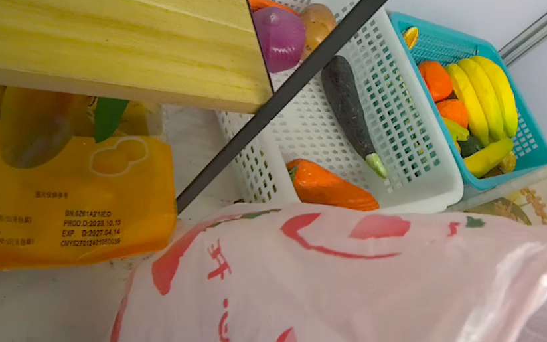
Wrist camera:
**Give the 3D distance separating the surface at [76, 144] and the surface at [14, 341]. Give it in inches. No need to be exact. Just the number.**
5

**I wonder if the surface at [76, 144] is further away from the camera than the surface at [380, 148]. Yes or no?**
no

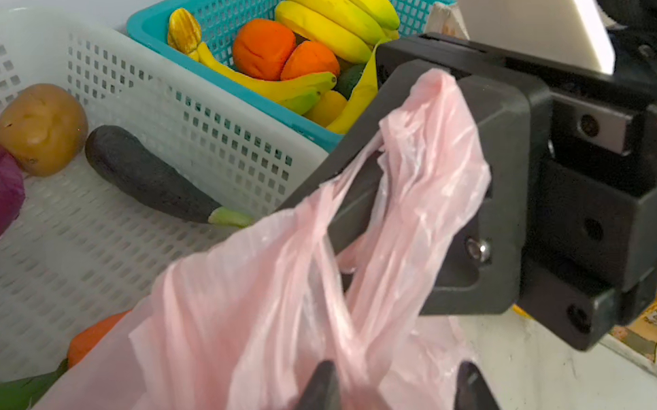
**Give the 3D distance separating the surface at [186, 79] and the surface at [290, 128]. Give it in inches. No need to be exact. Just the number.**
4

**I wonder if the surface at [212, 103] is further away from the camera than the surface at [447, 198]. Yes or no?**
yes

